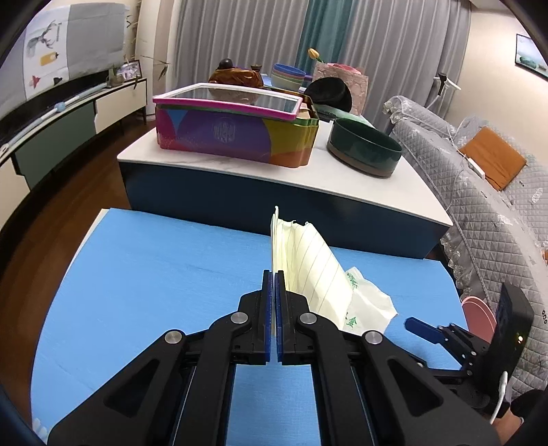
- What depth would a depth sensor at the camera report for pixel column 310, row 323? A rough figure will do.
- It's roughly 3 inches from the lens.
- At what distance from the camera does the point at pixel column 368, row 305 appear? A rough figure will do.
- Approximately 9 inches.
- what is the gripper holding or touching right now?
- Looks like a crumpled off-white sheet or cloth
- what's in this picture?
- A dark gripper over a blue tabletop with a crumpled whitish sheet or cloth on it, in a room with a cluttered white-topped surface, grey curtains and a grey quilted sofa.
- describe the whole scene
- A dark gripper reaches over a blue table, with a pale crumpled sheet or cloth at its fingers. Behind it is a white-topped dark surface carrying a colourful purple box, a dark green bowl and other items. A counter runs along the left, grey and teal curtains hang at the back, and a grey quilted sofa with an orange-brown cushion is on the right.
